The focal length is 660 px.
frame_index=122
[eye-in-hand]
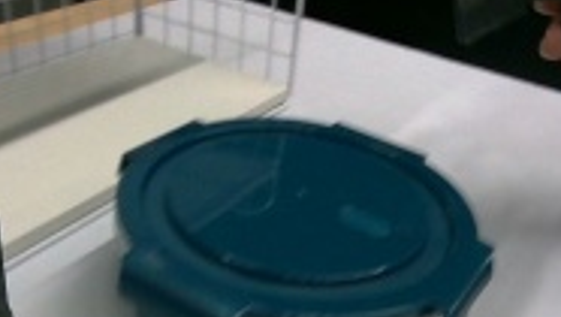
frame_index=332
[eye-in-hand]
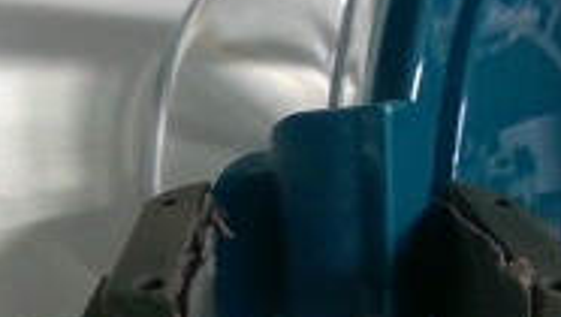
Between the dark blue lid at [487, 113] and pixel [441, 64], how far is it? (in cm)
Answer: 6.0
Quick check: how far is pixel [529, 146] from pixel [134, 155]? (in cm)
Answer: 10.7
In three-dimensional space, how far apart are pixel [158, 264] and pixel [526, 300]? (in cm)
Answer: 4.4
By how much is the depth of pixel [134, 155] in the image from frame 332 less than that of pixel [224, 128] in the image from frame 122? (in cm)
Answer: 14.0
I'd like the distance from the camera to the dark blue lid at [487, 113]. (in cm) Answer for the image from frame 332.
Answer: 16.0
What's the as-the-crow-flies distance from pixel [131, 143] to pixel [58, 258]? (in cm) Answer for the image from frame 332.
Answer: 4.6
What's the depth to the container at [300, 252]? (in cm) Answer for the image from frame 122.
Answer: 23.6
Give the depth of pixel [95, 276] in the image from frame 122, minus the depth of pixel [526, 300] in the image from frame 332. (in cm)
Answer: 24.1
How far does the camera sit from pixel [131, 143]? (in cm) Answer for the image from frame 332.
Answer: 17.7
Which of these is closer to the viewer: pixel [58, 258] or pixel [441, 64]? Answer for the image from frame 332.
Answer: pixel [441, 64]
